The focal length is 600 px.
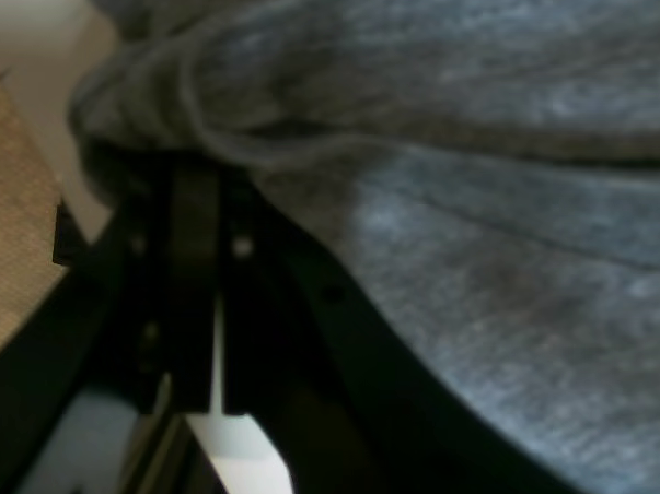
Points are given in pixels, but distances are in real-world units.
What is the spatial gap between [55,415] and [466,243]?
9.0cm

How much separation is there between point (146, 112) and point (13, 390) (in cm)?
6.6

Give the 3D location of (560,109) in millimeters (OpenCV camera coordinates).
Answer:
(43, -26, 127)

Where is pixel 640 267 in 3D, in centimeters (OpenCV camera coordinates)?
(6.2, 0.4, 13.9)

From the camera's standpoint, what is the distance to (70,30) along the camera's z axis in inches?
4.76

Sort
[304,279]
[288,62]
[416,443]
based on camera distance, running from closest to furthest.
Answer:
[416,443]
[304,279]
[288,62]

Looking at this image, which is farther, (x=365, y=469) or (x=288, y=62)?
(x=288, y=62)

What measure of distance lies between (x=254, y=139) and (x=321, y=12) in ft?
0.090

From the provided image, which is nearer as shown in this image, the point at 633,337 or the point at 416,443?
the point at 416,443

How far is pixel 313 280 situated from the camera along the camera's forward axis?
0.085 metres

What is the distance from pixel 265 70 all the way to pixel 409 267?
48 millimetres

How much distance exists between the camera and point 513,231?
13.1 cm

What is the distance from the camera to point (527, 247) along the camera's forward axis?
133 mm

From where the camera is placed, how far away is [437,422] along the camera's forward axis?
0.065m

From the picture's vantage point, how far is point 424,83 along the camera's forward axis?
124mm

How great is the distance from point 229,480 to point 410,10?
115 millimetres

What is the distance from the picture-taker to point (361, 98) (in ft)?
0.404

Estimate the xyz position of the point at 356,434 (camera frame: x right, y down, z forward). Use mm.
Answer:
(2, 20, 65)

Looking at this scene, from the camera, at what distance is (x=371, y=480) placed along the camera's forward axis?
0.063 metres

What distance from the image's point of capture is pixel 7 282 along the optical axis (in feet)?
2.956

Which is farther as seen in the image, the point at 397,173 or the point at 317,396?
the point at 397,173

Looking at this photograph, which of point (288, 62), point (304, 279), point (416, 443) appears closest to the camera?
point (416, 443)
